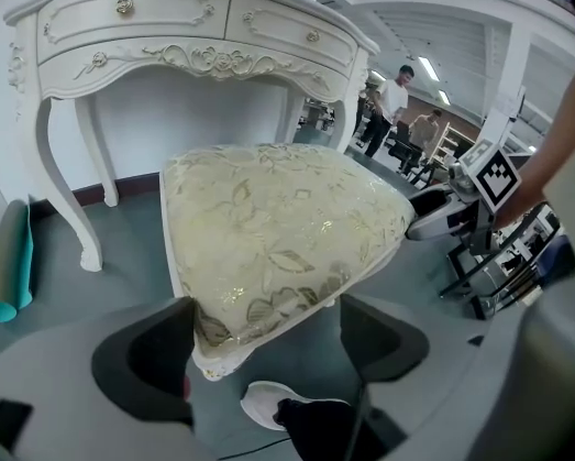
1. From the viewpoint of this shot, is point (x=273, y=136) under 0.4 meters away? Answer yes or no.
No
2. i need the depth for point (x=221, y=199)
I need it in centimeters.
12.8 centimeters, roughly.
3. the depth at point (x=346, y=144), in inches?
The camera is 23.0 inches from point (x=346, y=144).
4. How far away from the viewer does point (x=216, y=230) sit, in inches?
The camera is 4.4 inches from point (x=216, y=230).
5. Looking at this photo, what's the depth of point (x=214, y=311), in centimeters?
About 8.9 centimeters from the camera.
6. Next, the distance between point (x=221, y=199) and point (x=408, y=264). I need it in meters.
Straight line: 1.050 meters.
